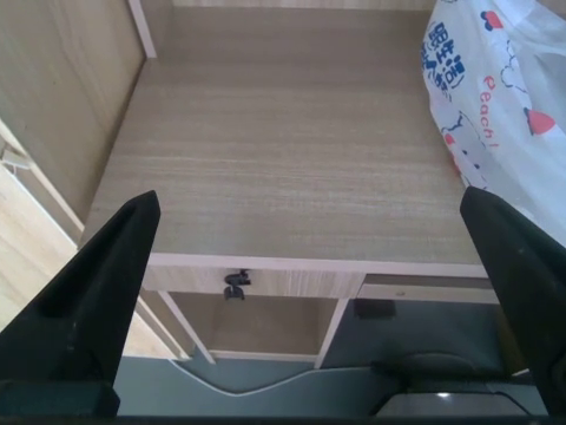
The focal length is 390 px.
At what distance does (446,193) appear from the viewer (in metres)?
0.437

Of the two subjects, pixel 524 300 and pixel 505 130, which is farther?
pixel 505 130

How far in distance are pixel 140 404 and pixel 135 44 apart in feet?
2.636

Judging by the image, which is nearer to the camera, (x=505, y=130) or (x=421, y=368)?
(x=505, y=130)

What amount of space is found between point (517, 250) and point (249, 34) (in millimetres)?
577

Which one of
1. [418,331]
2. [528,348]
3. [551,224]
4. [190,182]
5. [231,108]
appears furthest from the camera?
[418,331]

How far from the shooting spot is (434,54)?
46.1 centimetres

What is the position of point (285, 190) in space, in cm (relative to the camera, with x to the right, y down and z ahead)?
(0.1, -2.3, 43.2)

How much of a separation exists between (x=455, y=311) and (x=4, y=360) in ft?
3.744

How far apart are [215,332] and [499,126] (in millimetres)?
721

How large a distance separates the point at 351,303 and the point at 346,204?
2.292 feet

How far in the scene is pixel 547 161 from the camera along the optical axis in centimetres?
34.1

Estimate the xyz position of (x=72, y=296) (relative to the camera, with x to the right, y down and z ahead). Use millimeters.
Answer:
(-48, 19, 87)

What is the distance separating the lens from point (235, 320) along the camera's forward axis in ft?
2.970

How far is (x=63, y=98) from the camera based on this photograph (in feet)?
1.262

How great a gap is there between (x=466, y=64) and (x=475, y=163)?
0.104 meters

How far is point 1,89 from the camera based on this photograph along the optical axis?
0.305 metres

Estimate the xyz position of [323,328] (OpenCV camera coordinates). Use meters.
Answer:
(0.075, 0.225, 0.758)

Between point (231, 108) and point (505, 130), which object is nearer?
point (505, 130)

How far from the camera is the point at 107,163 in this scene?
1.473ft

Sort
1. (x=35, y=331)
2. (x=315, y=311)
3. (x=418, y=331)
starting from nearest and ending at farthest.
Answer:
(x=35, y=331), (x=315, y=311), (x=418, y=331)

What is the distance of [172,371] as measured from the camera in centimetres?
95.3

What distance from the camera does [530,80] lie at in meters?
0.495
